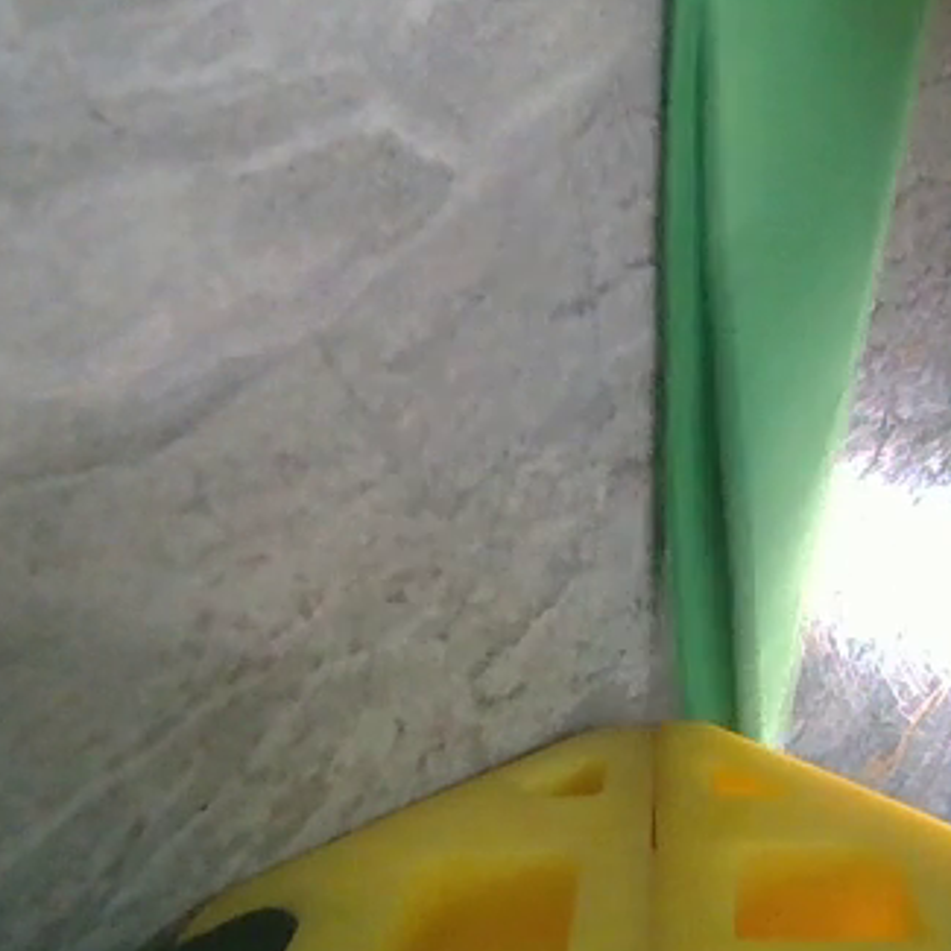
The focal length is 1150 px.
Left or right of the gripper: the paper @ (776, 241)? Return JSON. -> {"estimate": "right"}
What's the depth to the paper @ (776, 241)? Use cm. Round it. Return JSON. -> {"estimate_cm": 9}
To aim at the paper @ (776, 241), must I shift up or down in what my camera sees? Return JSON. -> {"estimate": "up"}
